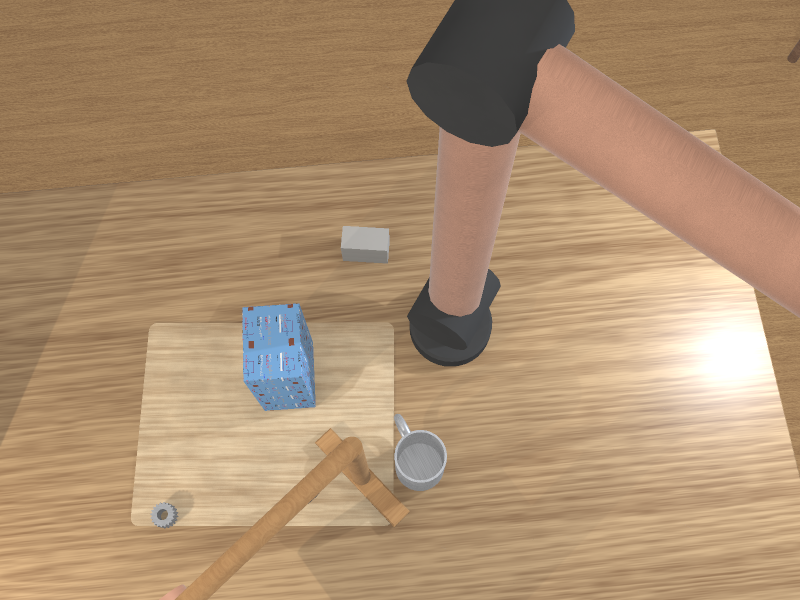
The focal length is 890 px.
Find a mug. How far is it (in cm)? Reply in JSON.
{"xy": [418, 457], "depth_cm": 123.9}
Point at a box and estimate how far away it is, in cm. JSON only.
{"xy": [278, 357], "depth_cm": 110.7}
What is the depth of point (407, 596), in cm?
118.2
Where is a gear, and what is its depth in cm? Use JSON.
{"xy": [169, 518], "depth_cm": 119.5}
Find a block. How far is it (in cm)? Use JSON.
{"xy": [365, 244], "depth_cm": 129.5}
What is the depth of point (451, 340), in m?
1.18
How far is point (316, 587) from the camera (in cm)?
118.7
